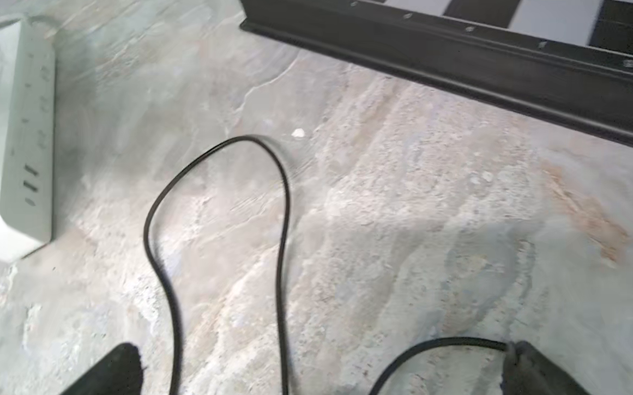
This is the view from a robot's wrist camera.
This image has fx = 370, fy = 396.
The range from the camera to the point at (70,394) is 0.082 m.
Of the point at (403,60) and the point at (561,306), the more remote from the camera is the point at (403,60).
The distance from the camera to the point at (336,142) is 0.248 m.
In camera coordinates, the point at (175,187) has a depth of 0.257 m.
The estimated depth of the point at (317,159) from the camera is 0.245 m.
Along the camera's viewing axis, the point at (601,255) is 0.189 m out.
